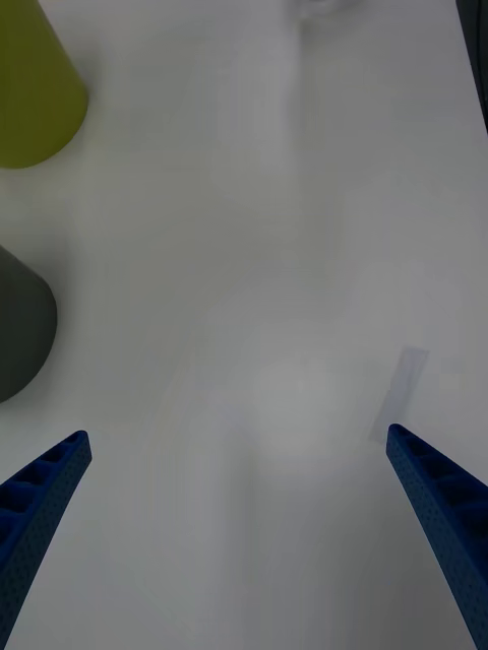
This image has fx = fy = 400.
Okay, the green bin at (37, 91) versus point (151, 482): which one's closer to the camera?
Point (151, 482)

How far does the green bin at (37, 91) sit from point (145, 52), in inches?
6.5 in

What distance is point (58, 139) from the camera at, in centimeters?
48.0 cm

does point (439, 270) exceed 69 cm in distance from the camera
No

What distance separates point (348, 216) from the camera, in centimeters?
38.8 cm

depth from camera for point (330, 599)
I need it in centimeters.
28.8 cm

